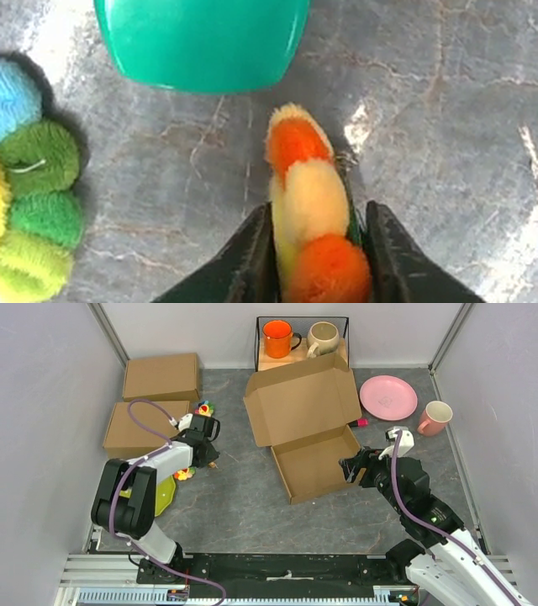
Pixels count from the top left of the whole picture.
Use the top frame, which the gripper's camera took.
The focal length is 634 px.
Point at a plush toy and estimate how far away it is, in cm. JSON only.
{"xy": [324, 294], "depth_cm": 10.4}
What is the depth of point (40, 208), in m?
0.138
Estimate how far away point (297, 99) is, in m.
0.152
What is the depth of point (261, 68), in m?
0.129
